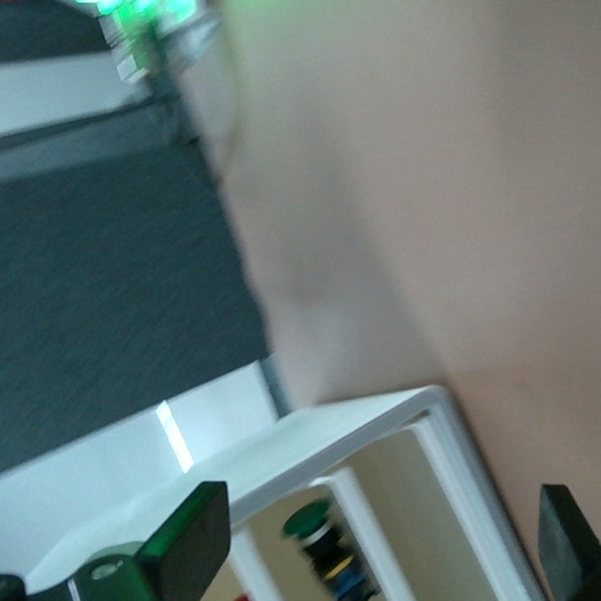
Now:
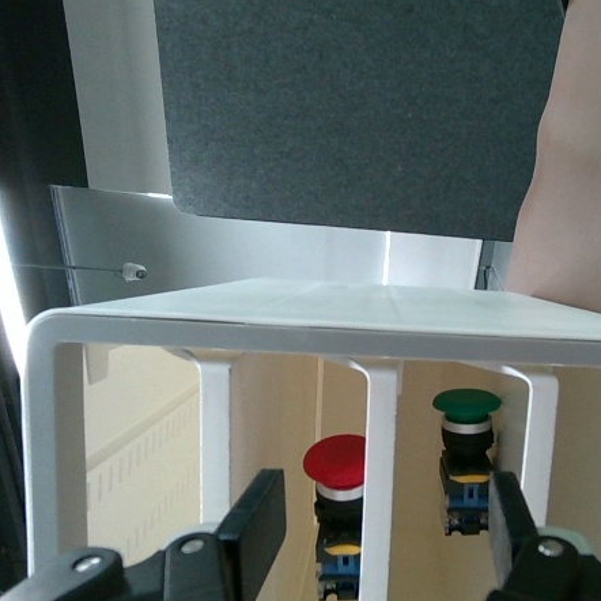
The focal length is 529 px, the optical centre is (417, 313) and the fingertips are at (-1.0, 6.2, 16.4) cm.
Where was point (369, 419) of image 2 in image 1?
[244, 573]
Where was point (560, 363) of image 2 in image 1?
[345, 456]
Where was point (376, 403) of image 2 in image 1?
[243, 560]
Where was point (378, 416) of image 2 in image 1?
[249, 567]
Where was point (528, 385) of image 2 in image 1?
[334, 481]
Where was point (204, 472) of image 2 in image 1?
out of view
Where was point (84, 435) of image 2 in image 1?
out of view
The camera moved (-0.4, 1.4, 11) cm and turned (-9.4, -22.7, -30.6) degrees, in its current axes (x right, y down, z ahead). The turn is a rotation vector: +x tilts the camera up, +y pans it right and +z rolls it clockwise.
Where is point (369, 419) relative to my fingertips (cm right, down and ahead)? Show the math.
Match in image 1: (244, 573)
Lens distortion: small, but the shift is too small to rely on once the turn is undone
Depth by eye ≈ 21.6 cm
Right of the camera = (x - centre x) * depth / focal length = (369 - 417) * 21.6 / 529 = -2.0 cm
Down from the camera = (y - centre y) * depth / focal length = (419 - 313) * 21.6 / 529 = 4.3 cm
From the fingertips = (right, down, depth) - fingertips = (-2.0, 4.3, 21.6) - (-1.0, 6.2, 16.4) = (-1.0, -1.9, 5.2) cm
Between the fingers? no
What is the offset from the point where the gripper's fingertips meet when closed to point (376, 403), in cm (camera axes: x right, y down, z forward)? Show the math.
Match in image 1: (243, 560)
Lens distortion: small, but the shift is too small to rely on once the turn is undone
Depth by eye ≈ 21.6 cm
Right of the camera = (x - centre x) * depth / focal length = (376 - 417) * 21.6 / 529 = -1.7 cm
Down from the camera = (y - centre y) * depth / focal length = (403 - 313) * 21.6 / 529 = 3.7 cm
From the fingertips = (right, down, depth) - fingertips = (-1.7, 3.7, 21.6) - (-1.0, 6.2, 16.4) = (-0.7, -2.5, 5.2) cm
Between the fingers? no
